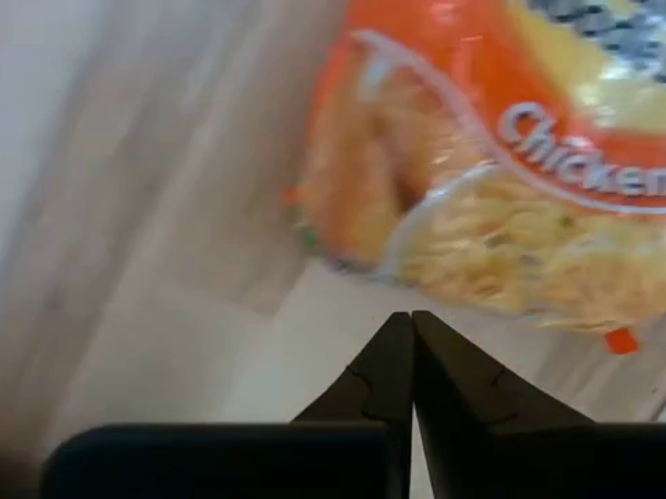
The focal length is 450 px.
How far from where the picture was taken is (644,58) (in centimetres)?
9.2

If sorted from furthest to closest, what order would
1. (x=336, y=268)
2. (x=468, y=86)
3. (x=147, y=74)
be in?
(x=336, y=268) → (x=147, y=74) → (x=468, y=86)

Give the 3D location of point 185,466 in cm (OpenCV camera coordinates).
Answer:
(-1.2, 1.7, 3.6)

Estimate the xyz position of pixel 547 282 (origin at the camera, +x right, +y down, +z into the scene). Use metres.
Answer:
(0.056, 0.009, 0.112)

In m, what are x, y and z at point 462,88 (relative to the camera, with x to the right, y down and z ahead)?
(0.027, -0.034, 0.093)

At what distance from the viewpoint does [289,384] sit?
0.148 meters

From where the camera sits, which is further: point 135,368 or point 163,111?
point 135,368

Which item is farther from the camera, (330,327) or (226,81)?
(330,327)

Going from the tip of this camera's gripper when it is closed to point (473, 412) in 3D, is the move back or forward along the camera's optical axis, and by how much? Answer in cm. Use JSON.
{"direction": "back", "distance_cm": 4.8}

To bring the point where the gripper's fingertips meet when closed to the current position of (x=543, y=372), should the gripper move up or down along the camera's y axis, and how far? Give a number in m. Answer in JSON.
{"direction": "down", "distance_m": 0.027}

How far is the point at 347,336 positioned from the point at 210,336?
4.2 cm

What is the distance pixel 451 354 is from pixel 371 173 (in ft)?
0.150

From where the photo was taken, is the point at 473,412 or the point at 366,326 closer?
the point at 473,412

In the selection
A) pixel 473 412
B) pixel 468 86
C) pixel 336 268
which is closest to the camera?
pixel 473 412

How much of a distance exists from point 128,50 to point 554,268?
0.384 ft

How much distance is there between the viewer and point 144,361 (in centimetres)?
13.8

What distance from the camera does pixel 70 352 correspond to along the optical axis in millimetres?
134

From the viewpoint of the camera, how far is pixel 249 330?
14.0 centimetres

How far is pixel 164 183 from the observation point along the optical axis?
12.2 centimetres

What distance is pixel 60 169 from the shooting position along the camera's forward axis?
0.385 ft

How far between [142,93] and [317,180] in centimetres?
4.8

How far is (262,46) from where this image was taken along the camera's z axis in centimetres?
11.4

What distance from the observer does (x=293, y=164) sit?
125 mm

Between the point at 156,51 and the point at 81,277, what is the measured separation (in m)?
0.063

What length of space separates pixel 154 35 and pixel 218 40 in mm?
14

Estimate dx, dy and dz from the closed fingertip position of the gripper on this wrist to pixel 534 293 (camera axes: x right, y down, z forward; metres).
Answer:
(0.033, -0.009, 0.006)

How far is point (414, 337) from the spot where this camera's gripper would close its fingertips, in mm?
20
